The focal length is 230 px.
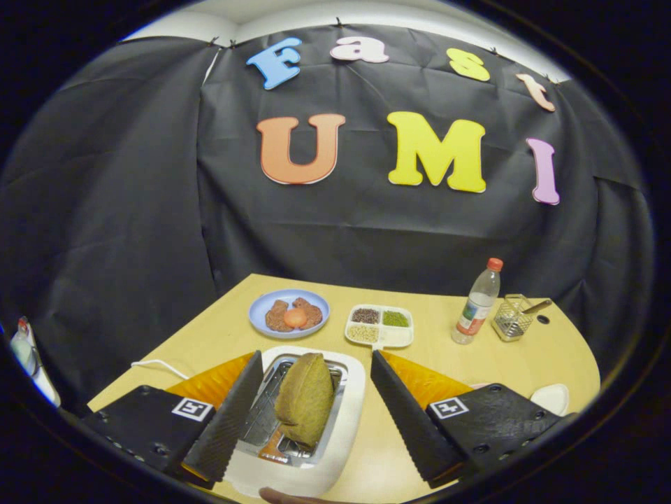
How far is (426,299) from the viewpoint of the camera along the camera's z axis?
64.9 centimetres

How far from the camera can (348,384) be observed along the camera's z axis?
18.0 centimetres

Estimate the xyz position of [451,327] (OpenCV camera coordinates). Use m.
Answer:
(0.306, 0.223, 0.503)

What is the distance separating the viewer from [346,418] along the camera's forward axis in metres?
0.14

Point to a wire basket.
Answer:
(512, 318)

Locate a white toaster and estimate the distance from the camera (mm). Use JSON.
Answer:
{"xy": [347, 402], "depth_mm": 157}

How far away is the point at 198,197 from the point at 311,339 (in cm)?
78.2

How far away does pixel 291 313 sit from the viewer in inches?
20.43

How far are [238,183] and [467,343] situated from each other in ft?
3.08

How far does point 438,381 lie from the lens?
92mm

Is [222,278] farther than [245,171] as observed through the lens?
Yes

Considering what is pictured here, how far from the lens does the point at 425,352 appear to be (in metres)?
0.42

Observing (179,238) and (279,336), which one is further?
(179,238)

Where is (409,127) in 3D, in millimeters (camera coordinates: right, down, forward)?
(264, -498, 642)

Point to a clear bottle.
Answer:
[477,302]

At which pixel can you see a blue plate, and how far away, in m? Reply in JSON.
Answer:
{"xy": [259, 313], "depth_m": 0.528}

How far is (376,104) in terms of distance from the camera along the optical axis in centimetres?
63.1

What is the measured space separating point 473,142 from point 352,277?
0.76 meters

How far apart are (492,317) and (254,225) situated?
35.34 inches

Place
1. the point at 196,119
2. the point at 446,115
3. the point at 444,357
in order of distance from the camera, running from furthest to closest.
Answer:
the point at 196,119, the point at 446,115, the point at 444,357

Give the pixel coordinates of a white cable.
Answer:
[175, 371]

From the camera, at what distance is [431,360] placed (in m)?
0.39

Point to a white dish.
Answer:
[551,398]
